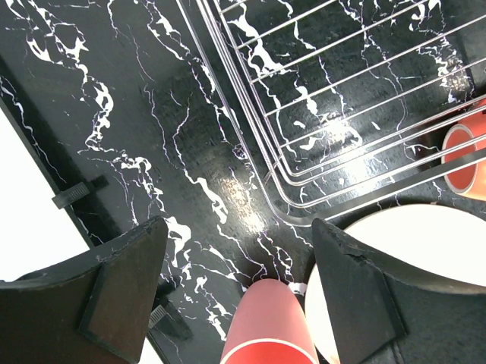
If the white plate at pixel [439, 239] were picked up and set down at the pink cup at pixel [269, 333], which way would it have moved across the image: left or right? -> Left.
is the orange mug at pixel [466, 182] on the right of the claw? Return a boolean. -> True
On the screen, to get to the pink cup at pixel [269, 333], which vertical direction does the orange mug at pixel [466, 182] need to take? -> Down.
